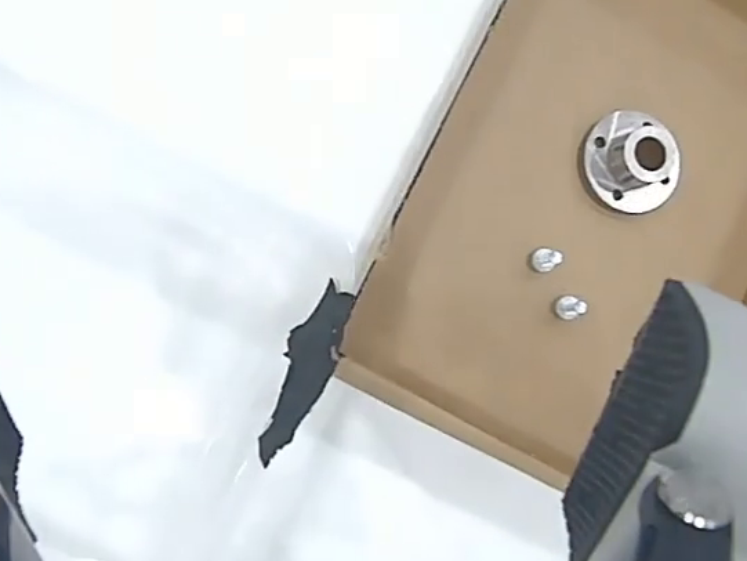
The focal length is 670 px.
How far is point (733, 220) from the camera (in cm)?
37.6
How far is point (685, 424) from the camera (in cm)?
8.3
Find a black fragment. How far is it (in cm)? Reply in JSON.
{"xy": [300, 386], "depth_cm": 25.0}
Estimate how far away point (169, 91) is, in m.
0.344
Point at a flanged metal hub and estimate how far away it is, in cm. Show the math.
Pixel: (631, 162)
Edges: (580, 162), (680, 162)
Apparent size = 680 - 580 = 100 px
Physical size ≈ 5.3 cm
Depth = focal length * physical size / apparent size = 670 * 5.3 / 100 = 35.5 cm
